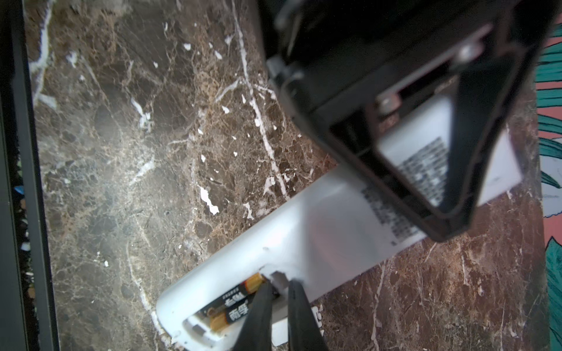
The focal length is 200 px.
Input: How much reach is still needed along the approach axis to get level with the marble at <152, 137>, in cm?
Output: Around 13 cm to go.
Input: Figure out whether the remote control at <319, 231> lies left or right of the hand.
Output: From what I can see, right.
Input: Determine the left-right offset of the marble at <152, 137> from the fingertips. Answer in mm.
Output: 123 mm left to line up with the marble at <152, 137>.
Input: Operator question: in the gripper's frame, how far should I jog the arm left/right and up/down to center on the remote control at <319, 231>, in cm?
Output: The in-plane displacement from the gripper axis to the remote control at <319, 231> amounts to 2 cm right and 3 cm up.
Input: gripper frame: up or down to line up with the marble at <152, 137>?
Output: In the gripper frame, the vertical direction toward the marble at <152, 137> is up.
